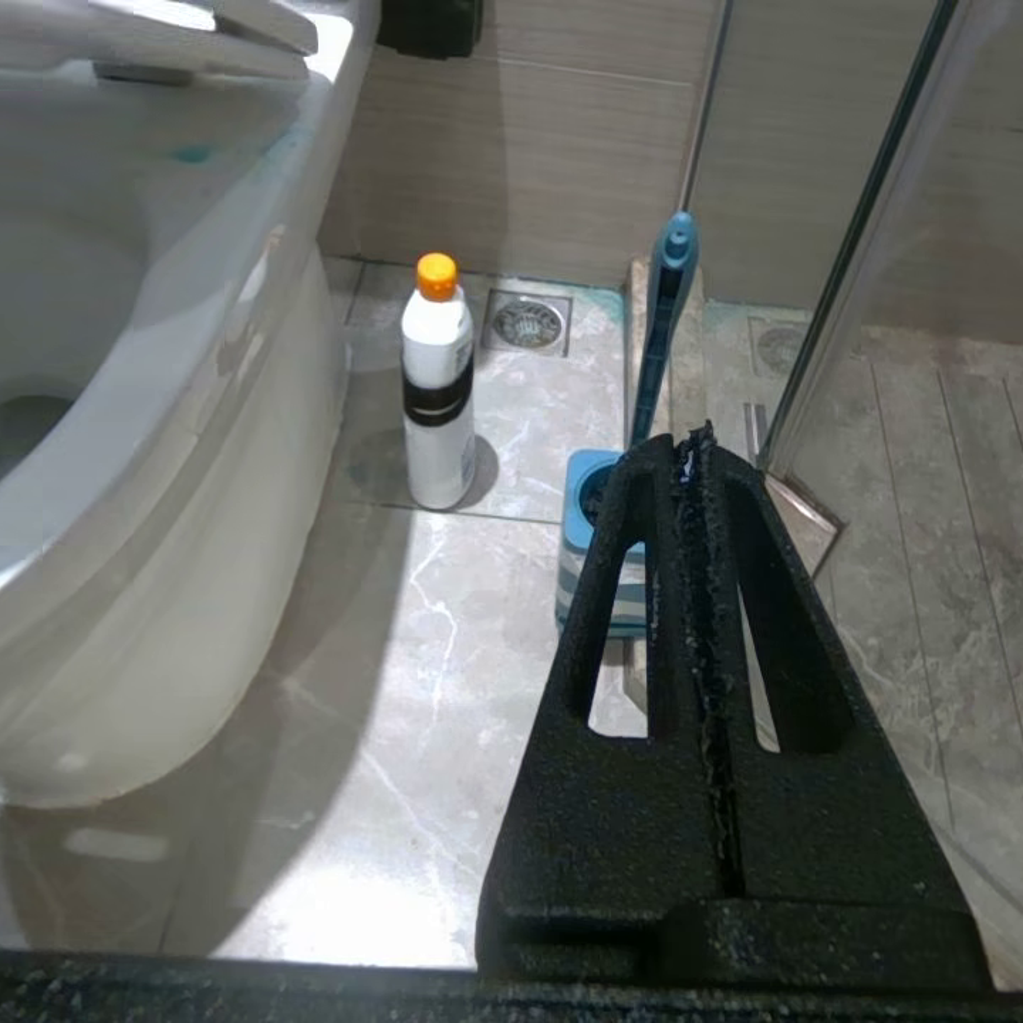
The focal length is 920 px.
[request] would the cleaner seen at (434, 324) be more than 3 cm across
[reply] yes
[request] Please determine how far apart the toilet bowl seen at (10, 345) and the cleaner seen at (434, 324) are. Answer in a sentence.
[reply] I'd say 30.8 cm.
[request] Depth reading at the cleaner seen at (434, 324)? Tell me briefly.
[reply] Depth: 74.6 cm.
